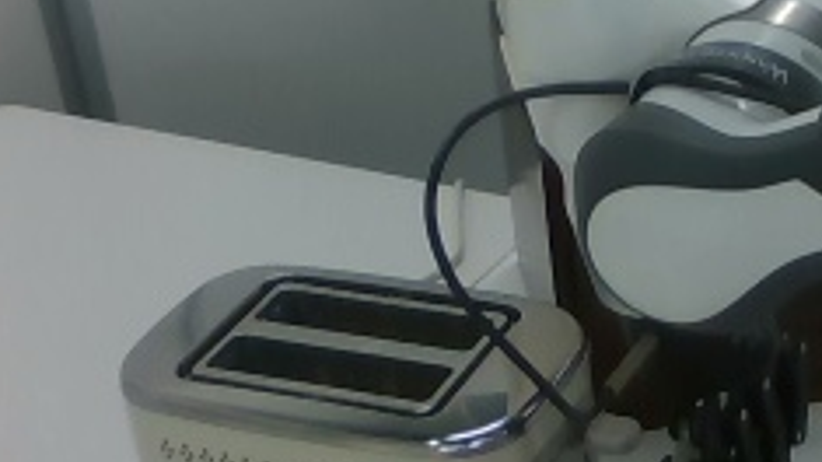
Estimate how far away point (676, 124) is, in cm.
84.0
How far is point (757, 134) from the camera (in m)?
0.820
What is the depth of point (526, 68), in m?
0.940
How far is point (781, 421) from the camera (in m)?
1.094
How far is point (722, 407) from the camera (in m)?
1.056
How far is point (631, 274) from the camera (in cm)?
85.1
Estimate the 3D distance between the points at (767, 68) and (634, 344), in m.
0.210
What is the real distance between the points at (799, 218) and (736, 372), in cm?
22.6
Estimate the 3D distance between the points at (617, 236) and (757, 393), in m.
0.253
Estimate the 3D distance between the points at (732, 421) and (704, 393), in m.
0.033
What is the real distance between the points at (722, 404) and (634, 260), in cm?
22.4
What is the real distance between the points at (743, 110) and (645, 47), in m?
0.091
